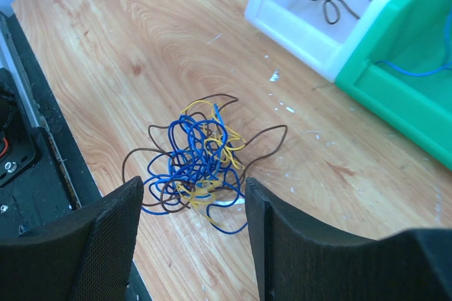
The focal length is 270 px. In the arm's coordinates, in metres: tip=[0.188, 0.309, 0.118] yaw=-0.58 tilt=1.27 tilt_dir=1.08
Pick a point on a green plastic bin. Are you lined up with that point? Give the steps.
Green plastic bin: at (415, 101)
Going straight down, the gripper lands at: (233, 214)
Error right in the image: about 0.145 m
Error up in the image: about 0.065 m
Image right, in the arm's axes = (cos(yaw), sin(yaw)) = (cos(-0.58), sin(-0.58)) = (0.836, -0.548)
Image up, in the arm's axes = (-sin(yaw), cos(yaw)) = (0.548, 0.836)
Move = error right * image right + error up * image up = 0.145 * (0.836, -0.548) + 0.065 * (0.548, 0.836) = (0.157, -0.025) m
Goal = tip + move = (0.188, 0.309) + (0.157, -0.025) = (0.345, 0.284) m
Distance to move = sqrt(0.157^2 + (-0.025)^2) = 0.159 m
Lined up (within 0.02 m)? 0.159 >= 0.02, so no
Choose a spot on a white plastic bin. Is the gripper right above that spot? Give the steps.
White plastic bin: at (321, 42)
Going straight down, the gripper lands at: (233, 214)
Error right in the image: about 0.092 m
Error up in the image: about 0.135 m
Image right, in the arm's axes = (cos(yaw), sin(yaw)) = (cos(-0.58), sin(-0.58)) = (0.836, -0.548)
Image up, in the arm's axes = (-sin(yaw), cos(yaw)) = (0.548, 0.836)
Move = error right * image right + error up * image up = 0.092 * (0.836, -0.548) + 0.135 * (0.548, 0.836) = (0.151, 0.062) m
Goal = tip + move = (0.188, 0.309) + (0.151, 0.062) = (0.339, 0.371) m
Distance to move = sqrt(0.151^2 + 0.062^2) = 0.163 m
Lined up (within 0.02 m)? 0.163 >= 0.02, so no
